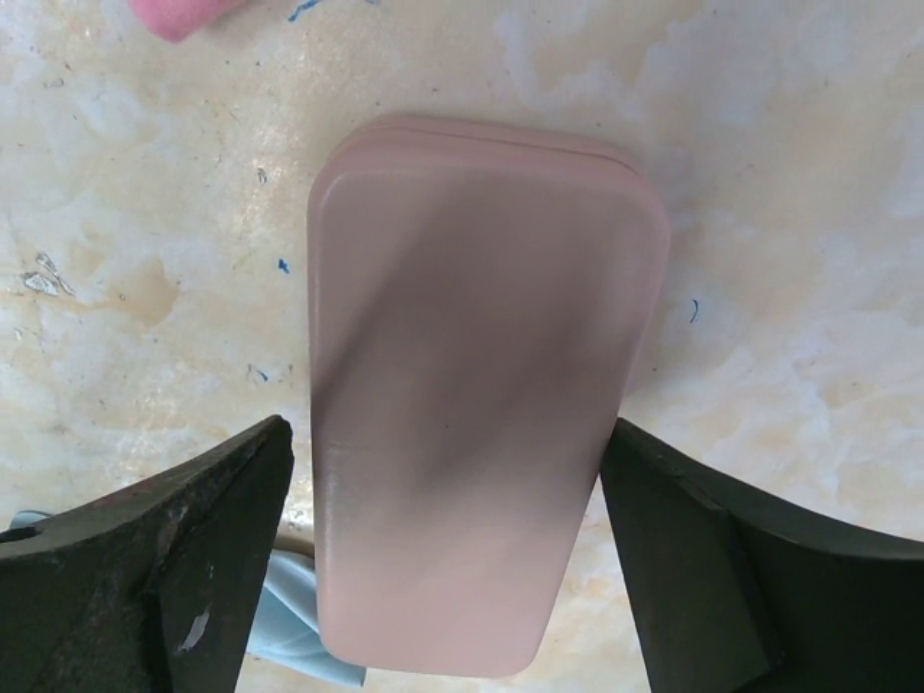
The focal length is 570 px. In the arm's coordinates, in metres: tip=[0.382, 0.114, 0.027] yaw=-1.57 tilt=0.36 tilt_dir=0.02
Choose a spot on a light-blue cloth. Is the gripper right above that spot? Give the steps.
Light-blue cloth: pixel (283, 634)
Spot straight below the gripper: (447, 427)
Gap right in the picture: about -0.057 m
Gap up in the picture: about -0.091 m
Picture right, in the arm's axes = (cos(yaw), sin(yaw)) = (cos(-1.57), sin(-1.57)) = (0.001, -1.000)
Picture up, in the arm's axes = (-sin(yaw), cos(yaw)) = (1.000, 0.001)
Move = gap right * picture right + gap up * picture up = -0.057 * (0.001, -1.000) + (-0.091) * (1.000, 0.001) = (-0.091, 0.057) m
Goal = tip + move = (0.382, 0.114) + (-0.091, 0.057) = (0.291, 0.171) m
Length of the move = sqrt((-0.091)^2 + 0.057^2) = 0.107 m
Lined up (within 0.02 m)? 0.107 >= 0.02, so no
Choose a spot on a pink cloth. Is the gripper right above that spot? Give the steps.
Pink cloth: pixel (171, 20)
Spot straight below the gripper: (447, 427)
Gap right in the picture: about -0.049 m
Gap up in the picture: about 0.093 m
Picture right, in the arm's axes = (cos(yaw), sin(yaw)) = (cos(-1.57), sin(-1.57)) = (0.001, -1.000)
Picture up, in the arm's axes = (-sin(yaw), cos(yaw)) = (1.000, 0.001)
Move = gap right * picture right + gap up * picture up = -0.049 * (0.001, -1.000) + 0.093 * (1.000, 0.001) = (0.093, 0.049) m
Goal = tip + move = (0.382, 0.114) + (0.093, 0.049) = (0.475, 0.163) m
Length of the move = sqrt(0.093^2 + 0.049^2) = 0.105 m
Lined up (within 0.02 m)? 0.105 >= 0.02, so no
